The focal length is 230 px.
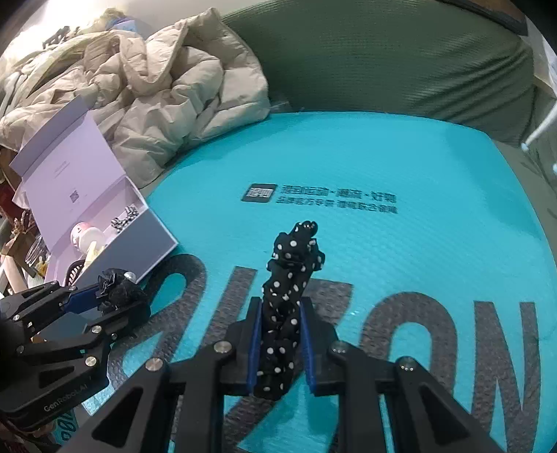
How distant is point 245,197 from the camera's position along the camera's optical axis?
0.288m

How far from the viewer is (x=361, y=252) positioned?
19.3 cm

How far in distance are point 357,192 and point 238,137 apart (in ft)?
0.988

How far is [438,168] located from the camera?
25.0cm

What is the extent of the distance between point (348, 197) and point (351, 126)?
21.2 centimetres

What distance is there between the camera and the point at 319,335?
0.083m

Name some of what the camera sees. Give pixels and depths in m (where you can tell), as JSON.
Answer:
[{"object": "black polka-dot scrunchie", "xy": [294, 255], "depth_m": 0.118}, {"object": "lace hair clip", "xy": [120, 288]}]

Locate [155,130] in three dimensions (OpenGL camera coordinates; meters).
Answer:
(-0.255, 0.206, -0.390)

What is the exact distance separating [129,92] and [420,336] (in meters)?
0.681

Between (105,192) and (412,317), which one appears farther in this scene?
(105,192)

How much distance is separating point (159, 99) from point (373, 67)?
1.522 feet

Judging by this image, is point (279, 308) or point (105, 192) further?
point (105, 192)

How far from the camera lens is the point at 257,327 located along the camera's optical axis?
88 mm

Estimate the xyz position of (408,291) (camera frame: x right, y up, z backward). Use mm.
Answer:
(106, -51, -156)

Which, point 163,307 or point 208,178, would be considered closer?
point 163,307

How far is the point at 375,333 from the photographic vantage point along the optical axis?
0.141 metres

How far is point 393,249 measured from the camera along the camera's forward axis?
0.187m

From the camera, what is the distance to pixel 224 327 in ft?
0.562
